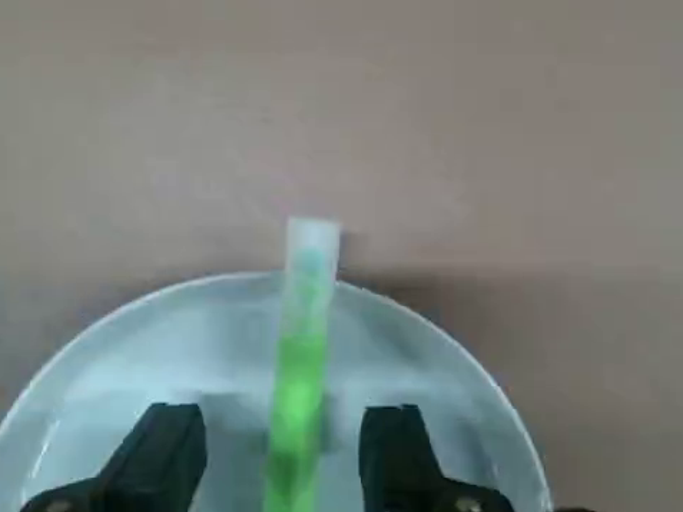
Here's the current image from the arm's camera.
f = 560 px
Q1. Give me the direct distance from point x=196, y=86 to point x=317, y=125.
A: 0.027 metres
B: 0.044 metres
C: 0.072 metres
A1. B

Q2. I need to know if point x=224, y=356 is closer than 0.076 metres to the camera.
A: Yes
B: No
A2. B

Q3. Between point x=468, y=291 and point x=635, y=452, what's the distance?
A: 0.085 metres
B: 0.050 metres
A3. A

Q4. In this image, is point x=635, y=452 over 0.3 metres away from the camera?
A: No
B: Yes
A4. A

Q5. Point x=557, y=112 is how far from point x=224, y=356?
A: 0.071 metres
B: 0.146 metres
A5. B

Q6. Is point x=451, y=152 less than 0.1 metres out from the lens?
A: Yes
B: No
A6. B

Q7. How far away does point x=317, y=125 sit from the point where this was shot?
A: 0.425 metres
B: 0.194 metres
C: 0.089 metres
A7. B

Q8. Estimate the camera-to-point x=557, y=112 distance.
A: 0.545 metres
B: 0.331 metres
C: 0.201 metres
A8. C

